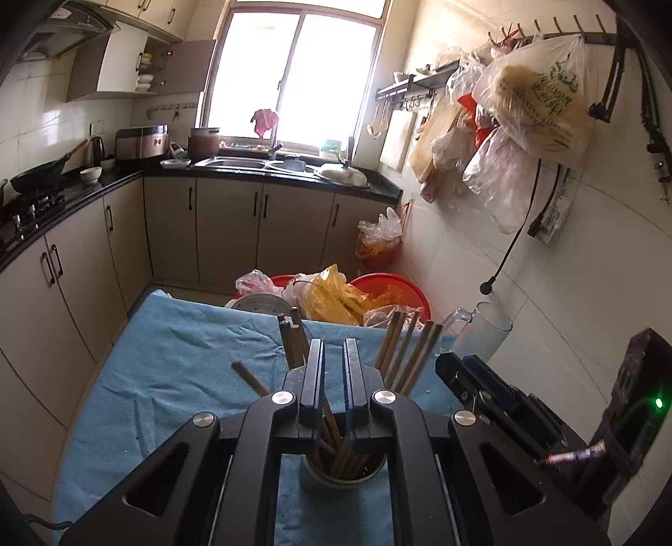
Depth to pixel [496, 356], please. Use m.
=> 0.561 metres.
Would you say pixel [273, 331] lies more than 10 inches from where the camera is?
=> Yes.
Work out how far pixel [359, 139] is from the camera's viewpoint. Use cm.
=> 156.6 centimetres.
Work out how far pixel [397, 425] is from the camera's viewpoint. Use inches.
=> 2.6 inches.
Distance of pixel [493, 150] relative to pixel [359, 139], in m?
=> 1.294 metres.
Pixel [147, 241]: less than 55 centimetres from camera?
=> No.
